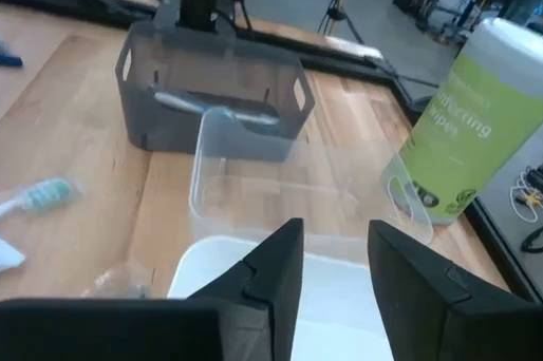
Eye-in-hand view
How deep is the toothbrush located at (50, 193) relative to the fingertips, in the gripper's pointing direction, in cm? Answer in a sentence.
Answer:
The remaining forward travel before the fingers are even with the toothbrush located at (50, 193) is 16.6 centimeters.
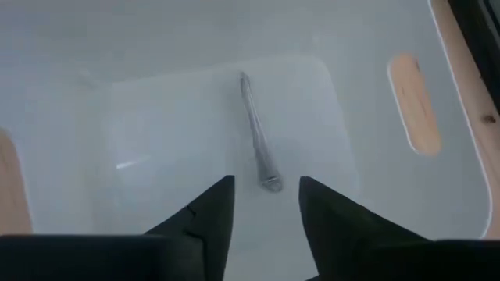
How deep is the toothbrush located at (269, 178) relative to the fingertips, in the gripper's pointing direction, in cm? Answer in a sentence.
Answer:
The remaining forward travel before the fingers are even with the toothbrush located at (269, 178) is 5.3 centimeters.
